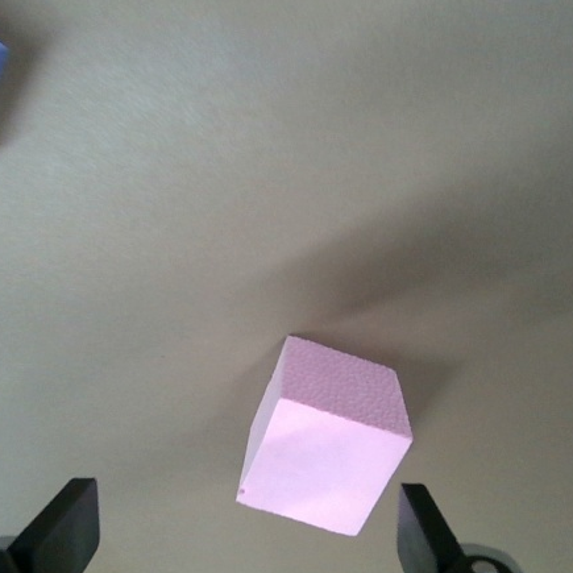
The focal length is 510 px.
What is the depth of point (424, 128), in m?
0.221
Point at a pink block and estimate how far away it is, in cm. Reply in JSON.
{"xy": [326, 449], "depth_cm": 22.0}
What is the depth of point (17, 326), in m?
0.275
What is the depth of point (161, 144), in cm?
23.1
